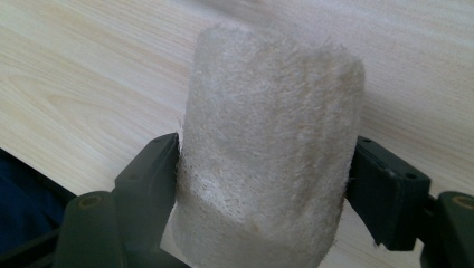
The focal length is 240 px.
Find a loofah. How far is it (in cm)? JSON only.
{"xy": [275, 99], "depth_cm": 6.4}
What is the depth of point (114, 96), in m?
0.168
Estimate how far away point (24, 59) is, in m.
0.186
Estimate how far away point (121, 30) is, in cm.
15.5
